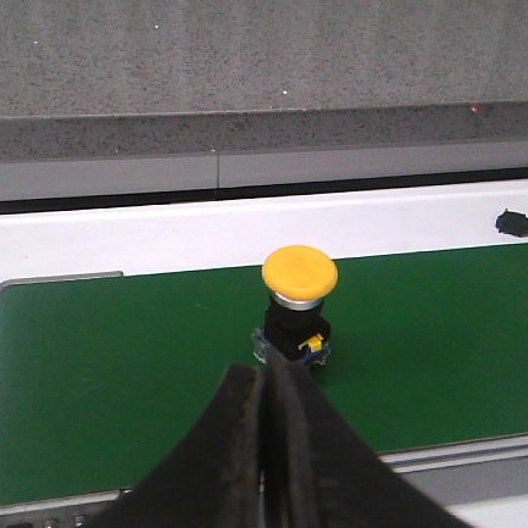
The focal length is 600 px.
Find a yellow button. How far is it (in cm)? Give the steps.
Position in the image: (301, 273)
Endpoints: (262, 273), (337, 273)
Size in pixels = 337 - 262 = 75 px
Actual size ≈ 3.6 cm
Distance = focal length · actual size / size in pixels = 600 · 3.6 / 75 = 28.8 cm
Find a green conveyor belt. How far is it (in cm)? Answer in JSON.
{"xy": [499, 340], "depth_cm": 36.4}
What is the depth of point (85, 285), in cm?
38.5
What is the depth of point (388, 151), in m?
0.583
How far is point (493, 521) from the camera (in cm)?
35.2
